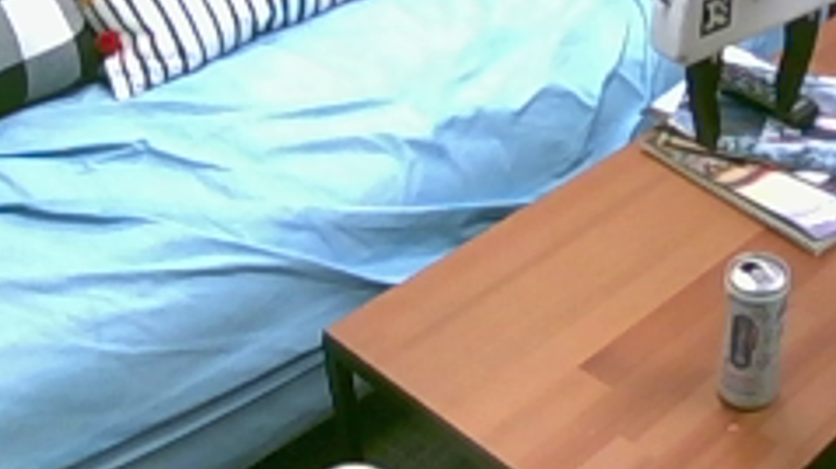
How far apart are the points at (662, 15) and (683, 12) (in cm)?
2.0
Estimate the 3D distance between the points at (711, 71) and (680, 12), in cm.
7.7
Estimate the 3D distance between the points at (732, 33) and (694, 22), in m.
0.046
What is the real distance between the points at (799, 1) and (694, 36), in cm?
11.1
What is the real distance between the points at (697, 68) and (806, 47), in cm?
11.1
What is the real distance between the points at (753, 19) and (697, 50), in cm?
5.8
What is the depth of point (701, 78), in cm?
106.1
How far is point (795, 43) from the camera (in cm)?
111.2
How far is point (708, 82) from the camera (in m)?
1.056
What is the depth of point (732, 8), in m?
1.023
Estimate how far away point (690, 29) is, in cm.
100.2
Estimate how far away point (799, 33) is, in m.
1.104
